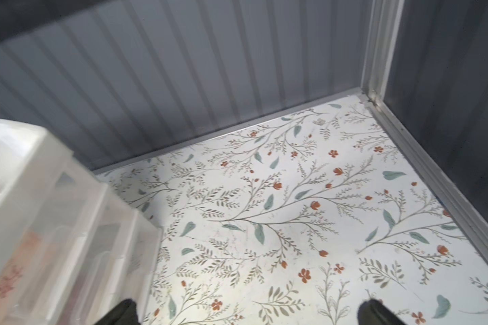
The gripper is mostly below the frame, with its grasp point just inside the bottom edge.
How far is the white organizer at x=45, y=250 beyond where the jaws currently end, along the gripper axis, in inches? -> 4.6in
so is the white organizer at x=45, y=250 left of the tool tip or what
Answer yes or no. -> yes
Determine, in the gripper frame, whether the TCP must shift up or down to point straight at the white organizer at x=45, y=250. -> down
